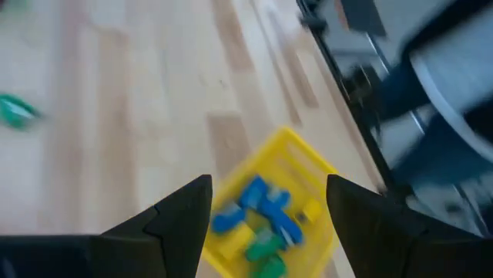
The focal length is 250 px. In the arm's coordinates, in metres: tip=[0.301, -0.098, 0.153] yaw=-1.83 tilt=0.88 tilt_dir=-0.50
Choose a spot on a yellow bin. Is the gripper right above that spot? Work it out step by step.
Yellow bin: pixel (286, 162)
Spot straight below the gripper: (214, 237)
Gap right in the image: about 0.081 m
Gap up in the image: about 0.086 m
Image right, in the arm's axes = (cos(yaw), sin(yaw)) = (cos(-1.83), sin(-1.83)) = (-0.256, -0.967)
Image up, in the arm's axes = (-sin(yaw), cos(yaw)) = (0.967, -0.256)
Move = gap right * image right + gap up * image up = 0.081 * (-0.256, -0.967) + 0.086 * (0.967, -0.256) = (0.062, -0.100) m
Goal = tip + move = (0.301, -0.098) + (0.062, -0.100) = (0.363, -0.198) m
Distance to move = sqrt(0.062^2 + (-0.100)^2) = 0.118 m
Lined up (within 0.02 m)? 0.118 >= 0.02, so no
